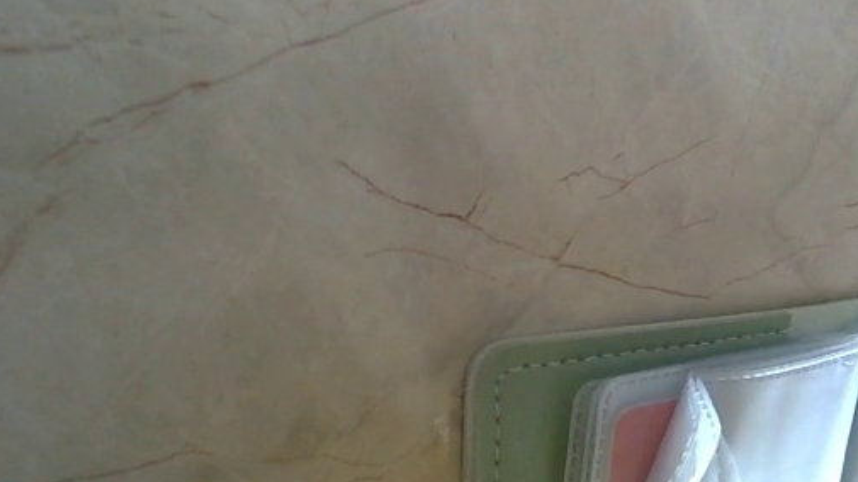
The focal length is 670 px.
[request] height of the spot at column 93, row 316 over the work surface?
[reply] Its height is 0 millimeters.
